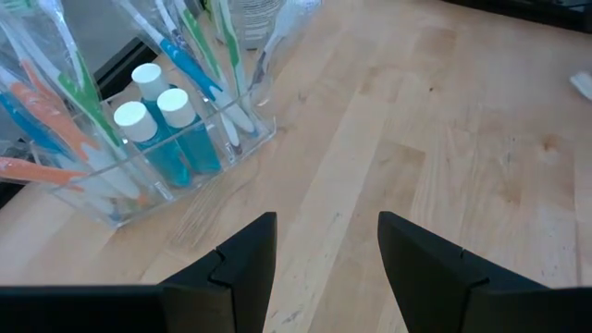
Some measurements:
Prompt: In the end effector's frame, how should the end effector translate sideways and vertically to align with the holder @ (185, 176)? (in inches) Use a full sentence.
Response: The alignment correction needed for the holder @ (185, 176) in the tool frame is 4.4 inches left and 1.6 inches down.

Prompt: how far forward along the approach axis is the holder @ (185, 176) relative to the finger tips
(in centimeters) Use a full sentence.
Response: Along the tool axis, the holder @ (185, 176) sits beyond the tool tip by 15.3 centimeters.

